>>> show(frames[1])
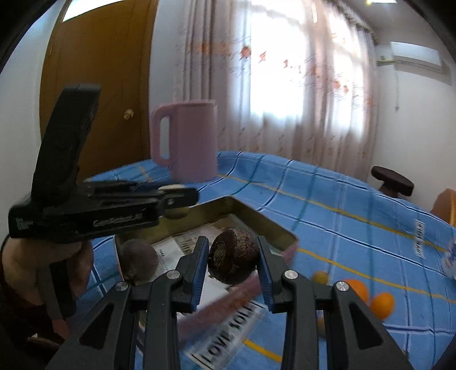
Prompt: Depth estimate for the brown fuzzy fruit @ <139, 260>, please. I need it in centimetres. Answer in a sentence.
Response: The depth is 16 centimetres.

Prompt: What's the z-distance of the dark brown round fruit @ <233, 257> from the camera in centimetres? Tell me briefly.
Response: 10 centimetres.

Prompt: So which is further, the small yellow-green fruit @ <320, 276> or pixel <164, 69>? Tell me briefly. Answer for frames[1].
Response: Pixel <164, 69>.

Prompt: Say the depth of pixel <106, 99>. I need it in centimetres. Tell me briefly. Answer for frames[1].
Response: Around 73 centimetres.

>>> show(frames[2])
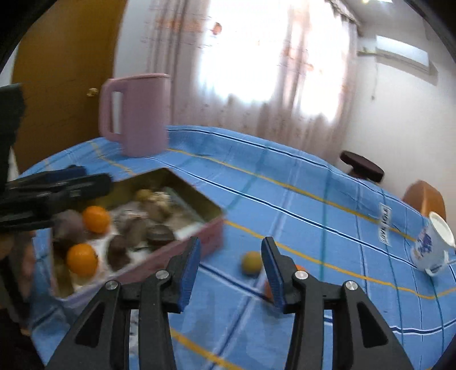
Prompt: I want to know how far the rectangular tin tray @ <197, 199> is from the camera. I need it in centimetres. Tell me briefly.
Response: 23 centimetres or so.

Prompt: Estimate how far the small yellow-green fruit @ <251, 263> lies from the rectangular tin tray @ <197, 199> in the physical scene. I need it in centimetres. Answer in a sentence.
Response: I get 11 centimetres.

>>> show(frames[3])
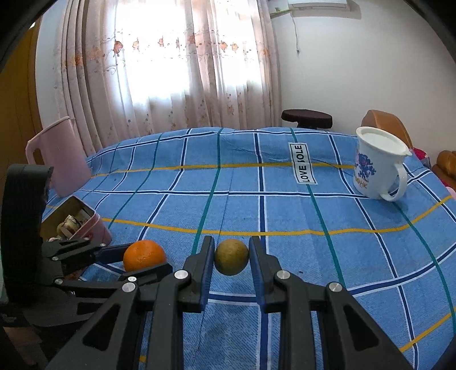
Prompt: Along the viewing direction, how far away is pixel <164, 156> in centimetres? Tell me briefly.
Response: 36 centimetres or so.

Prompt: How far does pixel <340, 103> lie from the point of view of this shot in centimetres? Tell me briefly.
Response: About 165 centimetres from the camera.

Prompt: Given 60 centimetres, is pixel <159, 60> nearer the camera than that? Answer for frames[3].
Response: No.

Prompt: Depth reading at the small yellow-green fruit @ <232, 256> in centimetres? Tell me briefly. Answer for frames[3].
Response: Close to 11 centimetres.

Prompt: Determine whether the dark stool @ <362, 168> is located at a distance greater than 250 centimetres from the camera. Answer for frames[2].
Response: No.

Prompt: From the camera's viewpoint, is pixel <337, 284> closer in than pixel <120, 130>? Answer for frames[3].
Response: Yes.

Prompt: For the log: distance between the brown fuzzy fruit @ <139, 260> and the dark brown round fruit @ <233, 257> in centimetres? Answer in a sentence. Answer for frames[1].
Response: It comes to 13 centimetres.

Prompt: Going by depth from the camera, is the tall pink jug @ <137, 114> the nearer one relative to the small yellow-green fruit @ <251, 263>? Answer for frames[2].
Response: No.

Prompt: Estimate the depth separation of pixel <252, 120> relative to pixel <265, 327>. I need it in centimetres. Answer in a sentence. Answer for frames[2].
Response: That's about 111 centimetres.

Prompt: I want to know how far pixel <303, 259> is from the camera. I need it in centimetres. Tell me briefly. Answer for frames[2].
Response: Looks like 20 centimetres.

